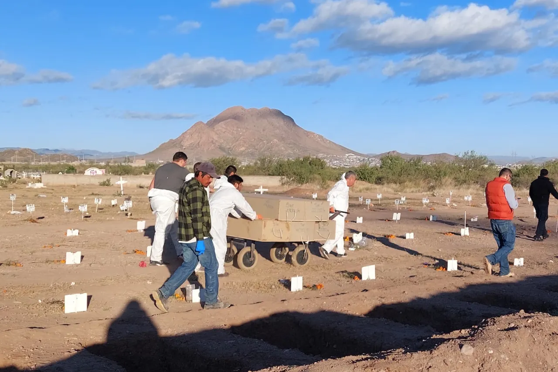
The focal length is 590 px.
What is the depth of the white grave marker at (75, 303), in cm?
816.4
